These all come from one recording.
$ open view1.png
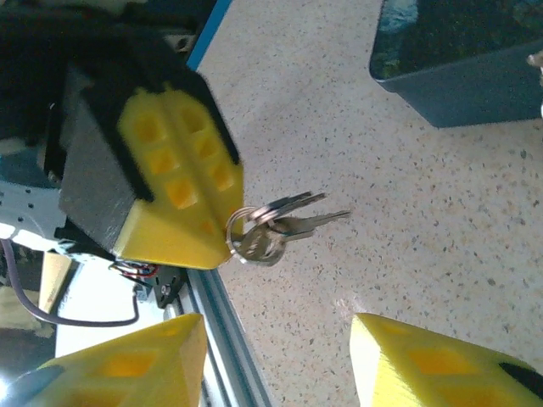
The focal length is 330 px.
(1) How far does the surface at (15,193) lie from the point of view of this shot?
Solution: 37.2 centimeters.
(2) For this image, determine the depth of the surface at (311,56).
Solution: 35.5 centimeters.
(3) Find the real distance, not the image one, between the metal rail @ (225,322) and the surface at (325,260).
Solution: 14.7 centimeters.
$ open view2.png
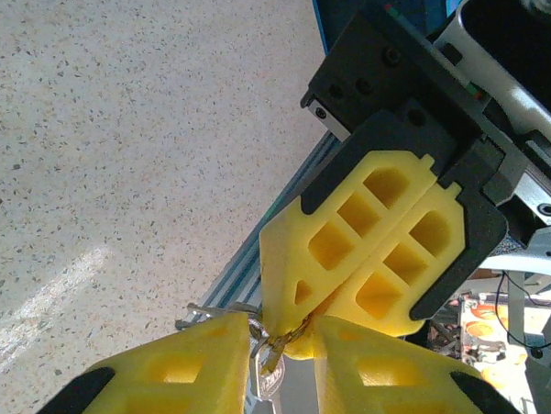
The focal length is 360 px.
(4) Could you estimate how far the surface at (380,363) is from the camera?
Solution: 7.1 centimeters.
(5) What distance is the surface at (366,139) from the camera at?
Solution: 10.0 centimeters.
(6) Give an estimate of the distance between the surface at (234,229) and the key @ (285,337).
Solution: 31.2 centimeters.
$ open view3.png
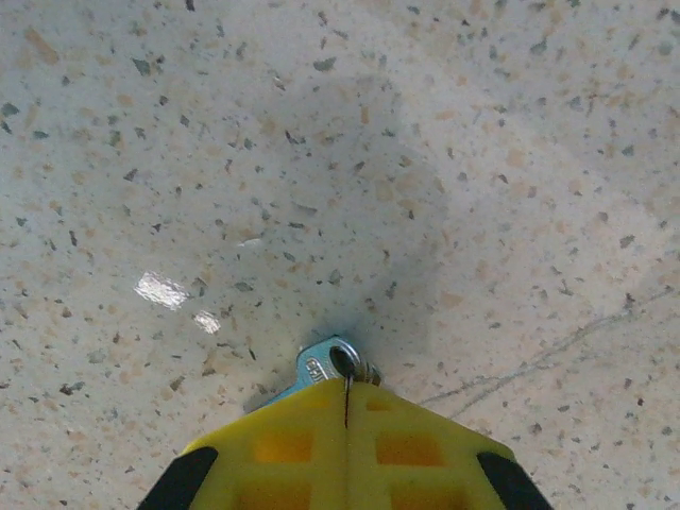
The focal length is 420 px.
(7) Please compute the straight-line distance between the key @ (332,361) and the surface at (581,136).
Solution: 7.6 centimeters.
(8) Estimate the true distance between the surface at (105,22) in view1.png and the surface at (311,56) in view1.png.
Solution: 27.7 centimeters.
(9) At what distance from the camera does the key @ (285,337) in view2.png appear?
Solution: 9.8 centimeters.
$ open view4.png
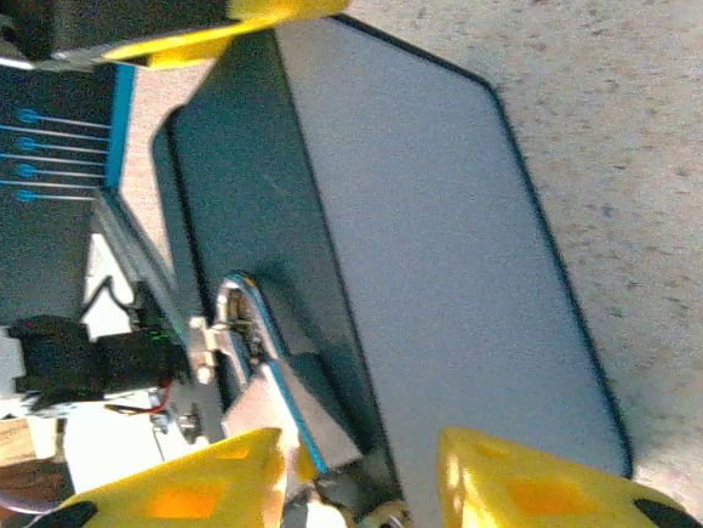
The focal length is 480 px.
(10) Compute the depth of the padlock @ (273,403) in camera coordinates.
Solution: 11.0 centimeters.
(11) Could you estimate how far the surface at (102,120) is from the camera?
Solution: 64.9 centimeters.
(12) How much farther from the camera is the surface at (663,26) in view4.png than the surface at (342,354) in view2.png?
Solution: 9.4 centimeters.
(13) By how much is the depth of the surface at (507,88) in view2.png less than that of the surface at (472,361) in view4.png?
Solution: 2.9 centimeters.
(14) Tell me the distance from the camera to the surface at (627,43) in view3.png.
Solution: 8.5 centimeters.
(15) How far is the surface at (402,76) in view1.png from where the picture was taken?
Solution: 17.3 centimeters.
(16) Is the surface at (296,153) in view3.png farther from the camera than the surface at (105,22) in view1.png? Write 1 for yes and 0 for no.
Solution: 0
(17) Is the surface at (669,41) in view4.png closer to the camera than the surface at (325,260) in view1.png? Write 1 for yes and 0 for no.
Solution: 1
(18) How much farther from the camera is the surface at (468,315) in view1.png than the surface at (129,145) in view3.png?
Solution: 10.0 centimeters.
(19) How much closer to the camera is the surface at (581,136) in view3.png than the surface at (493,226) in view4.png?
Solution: 8.1 centimeters.
